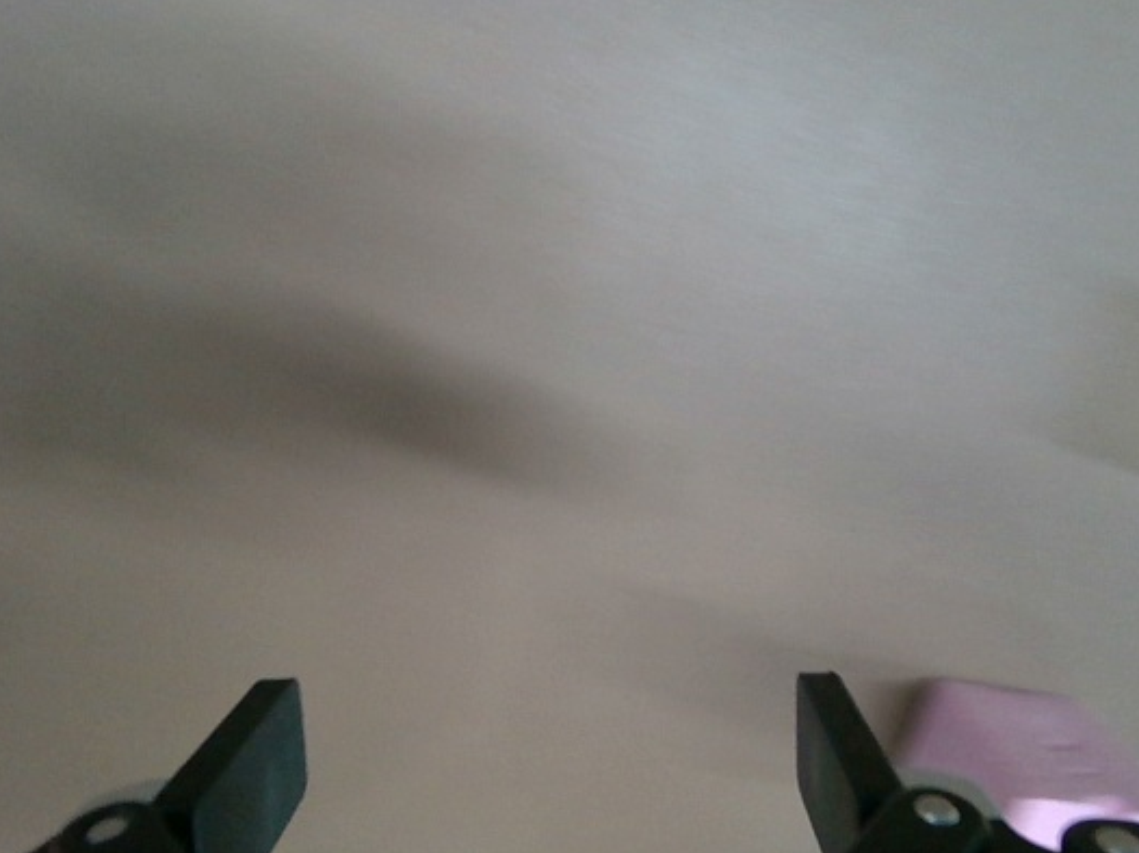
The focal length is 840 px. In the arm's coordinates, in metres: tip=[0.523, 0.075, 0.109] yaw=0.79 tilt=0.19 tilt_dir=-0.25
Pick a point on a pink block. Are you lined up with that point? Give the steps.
Pink block: at (1036, 769)
Going straight down, the gripper lands at: (535, 471)
Gap right in the picture ≈ 0.164 m
Gap up in the picture ≈ -0.104 m
Picture right, in the arm's axes = (cos(yaw), sin(yaw)) = (cos(0.79), sin(0.79)) = (0.704, 0.710)
Picture up, in the arm's axes = (-sin(yaw), cos(yaw)) = (-0.710, 0.704)
Move = gap right × picture right + gap up × picture up = 0.164 × (0.704, 0.710) + (-0.104) × (-0.710, 0.704) = (0.189, 0.043) m
Target = tip + move = (0.523, 0.075) + (0.189, 0.043) = (0.712, 0.118) m
Length of the move = √(0.189² + 0.043²) = 0.194 m
Lined up (within 0.02 m)? 0.194 ≥ 0.02, so no
